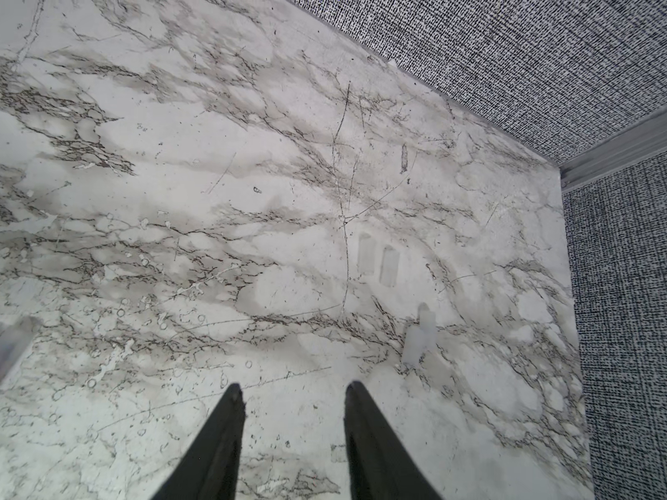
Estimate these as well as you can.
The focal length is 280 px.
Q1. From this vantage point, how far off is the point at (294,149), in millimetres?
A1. 310

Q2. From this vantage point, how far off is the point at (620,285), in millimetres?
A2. 460

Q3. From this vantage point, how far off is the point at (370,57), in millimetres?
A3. 413

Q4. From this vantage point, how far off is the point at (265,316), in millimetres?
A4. 245

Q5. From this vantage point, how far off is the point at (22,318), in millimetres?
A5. 170

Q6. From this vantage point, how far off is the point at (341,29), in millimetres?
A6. 430

